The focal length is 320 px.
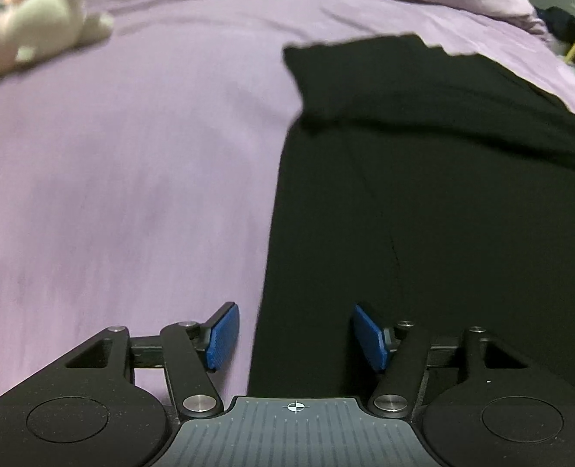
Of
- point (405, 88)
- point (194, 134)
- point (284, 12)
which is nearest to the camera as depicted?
point (194, 134)

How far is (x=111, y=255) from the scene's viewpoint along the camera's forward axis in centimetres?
19.0

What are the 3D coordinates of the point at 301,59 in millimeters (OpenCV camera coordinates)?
(15, -200, 335)

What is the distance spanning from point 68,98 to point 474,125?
466mm

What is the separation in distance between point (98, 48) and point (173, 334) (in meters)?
0.536

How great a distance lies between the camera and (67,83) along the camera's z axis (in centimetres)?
33.4

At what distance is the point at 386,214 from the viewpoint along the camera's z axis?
0.680 feet

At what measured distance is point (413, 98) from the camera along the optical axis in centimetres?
29.8

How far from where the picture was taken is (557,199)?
0.229 metres

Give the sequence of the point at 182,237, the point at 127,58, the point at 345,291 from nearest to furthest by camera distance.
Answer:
the point at 345,291 → the point at 182,237 → the point at 127,58

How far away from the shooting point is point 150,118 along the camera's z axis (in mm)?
277

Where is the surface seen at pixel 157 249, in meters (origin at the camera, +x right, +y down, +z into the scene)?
(-0.082, 0.010, 0.194)

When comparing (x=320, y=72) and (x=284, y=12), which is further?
(x=284, y=12)

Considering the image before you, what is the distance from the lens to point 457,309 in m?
0.168

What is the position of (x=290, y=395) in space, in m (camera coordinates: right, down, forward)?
(0.001, 0.077, 0.140)

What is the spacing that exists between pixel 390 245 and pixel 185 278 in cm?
12.6

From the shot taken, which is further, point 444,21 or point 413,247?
point 444,21

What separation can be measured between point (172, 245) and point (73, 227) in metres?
0.085

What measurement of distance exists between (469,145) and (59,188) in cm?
36.5

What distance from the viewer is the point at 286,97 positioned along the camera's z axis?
299 millimetres

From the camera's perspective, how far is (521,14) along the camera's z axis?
62.1cm

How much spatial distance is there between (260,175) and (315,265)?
8.7 centimetres

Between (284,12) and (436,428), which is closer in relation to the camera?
(436,428)
